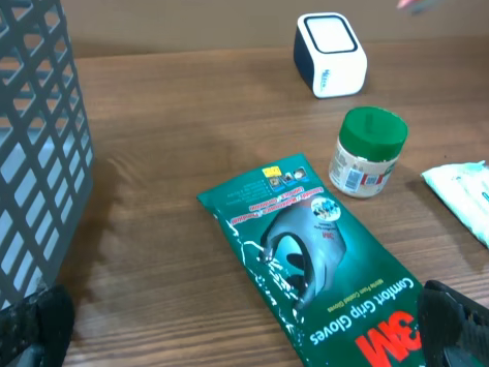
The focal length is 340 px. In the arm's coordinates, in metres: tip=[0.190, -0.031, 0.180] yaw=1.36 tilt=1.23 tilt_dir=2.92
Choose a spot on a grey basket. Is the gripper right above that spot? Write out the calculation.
Grey basket: pixel (3, 144)
Spot straight below the gripper: below the image
Error right in the image ≈ -0.140 m
Error up in the image ≈ 0.106 m
Image right, in the arm's axes = (cos(yaw), sin(yaw)) = (cos(1.36), sin(1.36)) = (0.209, 0.978)
Image up, in the arm's axes = (-sin(yaw), cos(yaw)) = (-0.978, 0.209)
Move = error right * image right + error up * image up = -0.140 * (0.209, 0.978) + 0.106 * (-0.978, 0.209) = (-0.133, -0.115) m
Goal = tip + move = (0.190, -0.031) + (-0.133, -0.115) = (0.057, -0.146) m
Distance to move = sqrt((-0.133)^2 + (-0.115)^2) = 0.176 m
Lined up (within 0.02 m)? 0.176 >= 0.02, so no
